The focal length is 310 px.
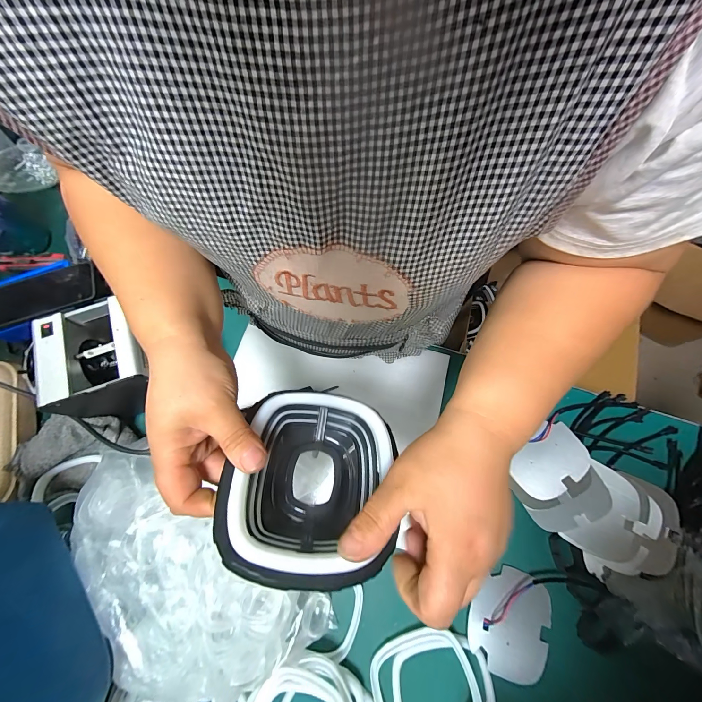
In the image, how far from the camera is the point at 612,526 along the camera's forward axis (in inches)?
17.34

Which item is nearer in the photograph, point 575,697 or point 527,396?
point 527,396

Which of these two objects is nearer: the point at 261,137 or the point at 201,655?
the point at 261,137

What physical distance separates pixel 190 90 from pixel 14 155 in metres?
0.87

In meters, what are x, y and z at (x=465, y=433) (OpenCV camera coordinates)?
(0.076, 0.055, 0.206)

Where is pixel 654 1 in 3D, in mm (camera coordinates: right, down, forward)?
(111, -128, 113)

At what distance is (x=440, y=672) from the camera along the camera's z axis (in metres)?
0.40

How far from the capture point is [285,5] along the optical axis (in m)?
0.12

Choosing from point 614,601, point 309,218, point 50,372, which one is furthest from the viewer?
point 614,601

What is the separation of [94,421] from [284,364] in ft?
0.92

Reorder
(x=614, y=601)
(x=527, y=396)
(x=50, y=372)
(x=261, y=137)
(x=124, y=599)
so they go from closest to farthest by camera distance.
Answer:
(x=261, y=137)
(x=527, y=396)
(x=124, y=599)
(x=50, y=372)
(x=614, y=601)

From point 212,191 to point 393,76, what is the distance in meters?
0.12

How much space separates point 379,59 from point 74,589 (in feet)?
1.70

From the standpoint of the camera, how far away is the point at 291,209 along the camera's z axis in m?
0.19

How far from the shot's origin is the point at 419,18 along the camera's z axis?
0.405 ft

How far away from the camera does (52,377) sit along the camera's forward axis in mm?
382

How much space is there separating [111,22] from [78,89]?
3.6cm

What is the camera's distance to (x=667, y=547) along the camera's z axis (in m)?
0.42

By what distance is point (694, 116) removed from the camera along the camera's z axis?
0.13m

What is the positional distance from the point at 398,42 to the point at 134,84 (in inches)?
4.88

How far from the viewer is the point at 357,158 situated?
0.17 m

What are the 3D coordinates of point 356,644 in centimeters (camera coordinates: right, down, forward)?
(0.7, 39.7, 41.9)

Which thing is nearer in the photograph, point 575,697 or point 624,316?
point 624,316
